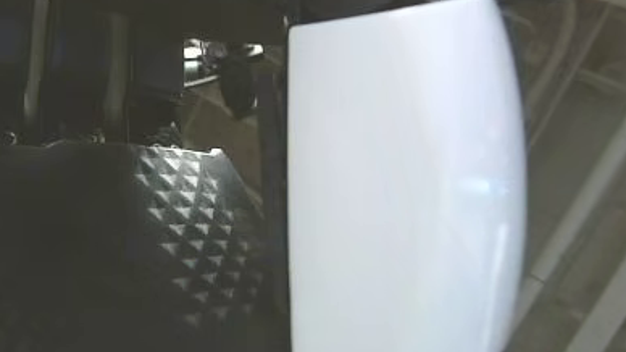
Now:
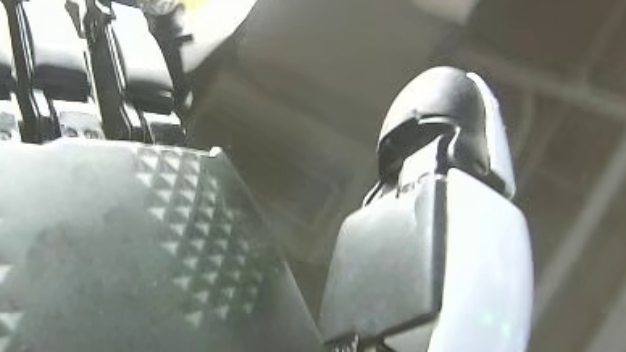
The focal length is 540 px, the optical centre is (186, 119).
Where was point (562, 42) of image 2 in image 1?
out of view
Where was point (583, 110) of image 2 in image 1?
out of view
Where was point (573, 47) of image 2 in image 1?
out of view
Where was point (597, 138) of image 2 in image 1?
out of view
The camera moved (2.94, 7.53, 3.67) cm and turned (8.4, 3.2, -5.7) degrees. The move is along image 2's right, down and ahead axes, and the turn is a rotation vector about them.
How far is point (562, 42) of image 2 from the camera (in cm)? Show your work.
Match in image 1: out of view, so can't triangulate
Estimated depth ~ 183.2 cm
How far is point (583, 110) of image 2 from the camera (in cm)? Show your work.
Match in image 1: out of view, so can't triangulate
Estimated depth ~ 180.0 cm
